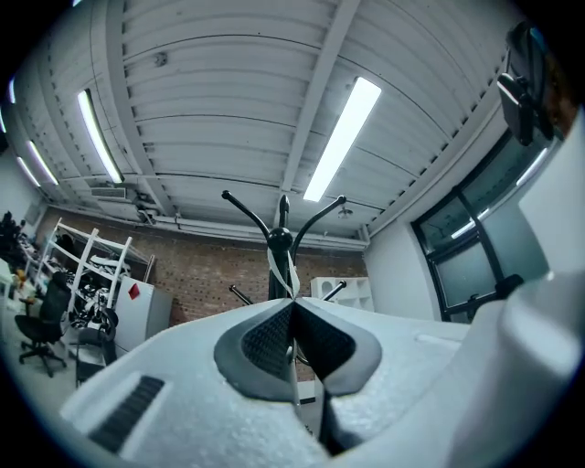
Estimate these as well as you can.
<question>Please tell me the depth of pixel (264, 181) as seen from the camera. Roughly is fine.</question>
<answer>1.73m</answer>
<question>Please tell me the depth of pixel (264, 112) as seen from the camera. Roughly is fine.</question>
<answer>1.03m</answer>
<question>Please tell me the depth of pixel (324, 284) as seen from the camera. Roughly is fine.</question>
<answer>2.03m</answer>
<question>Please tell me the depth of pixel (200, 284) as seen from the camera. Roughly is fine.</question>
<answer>1.77m</answer>
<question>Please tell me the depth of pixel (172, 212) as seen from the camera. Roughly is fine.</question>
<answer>2.01m</answer>
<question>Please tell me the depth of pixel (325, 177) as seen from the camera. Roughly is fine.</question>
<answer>1.26m</answer>
